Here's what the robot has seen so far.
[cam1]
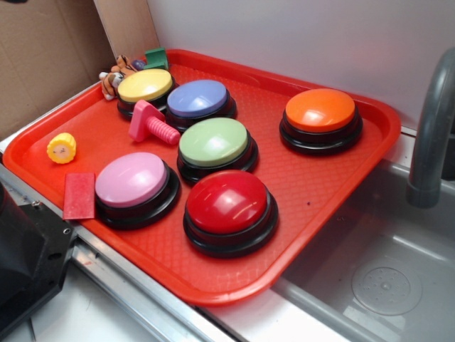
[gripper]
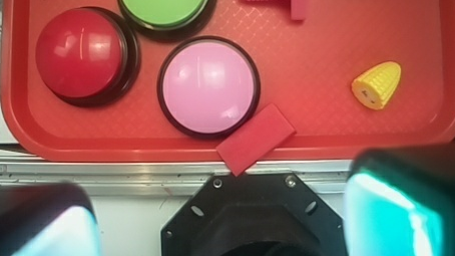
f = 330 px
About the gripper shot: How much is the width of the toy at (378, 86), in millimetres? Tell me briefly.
Measured across, the toy at (378, 86) comes to 30 mm.
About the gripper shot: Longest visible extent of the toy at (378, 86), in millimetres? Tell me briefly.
The true length of the toy at (378, 86), not its pixel size, is 46 mm.
